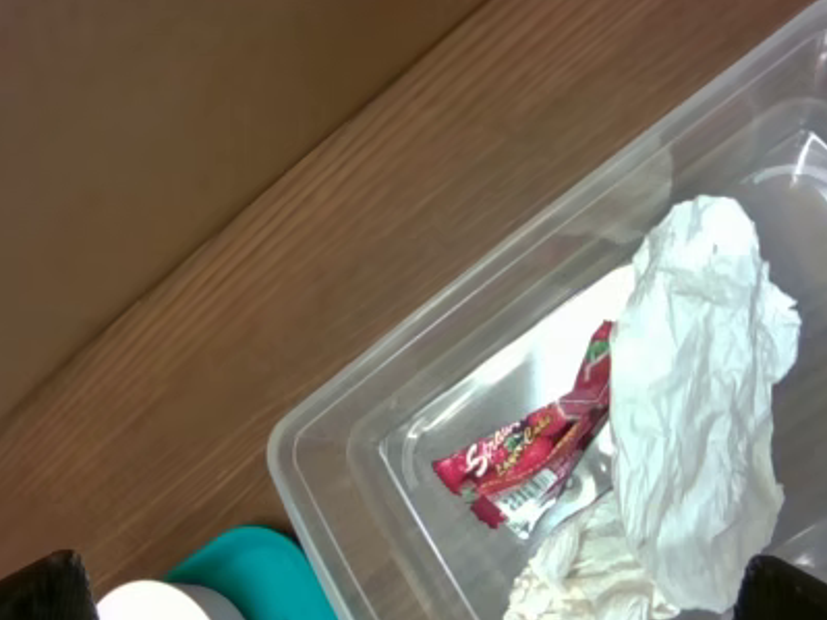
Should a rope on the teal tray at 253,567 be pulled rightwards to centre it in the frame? yes
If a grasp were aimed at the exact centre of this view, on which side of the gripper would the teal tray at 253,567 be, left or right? left
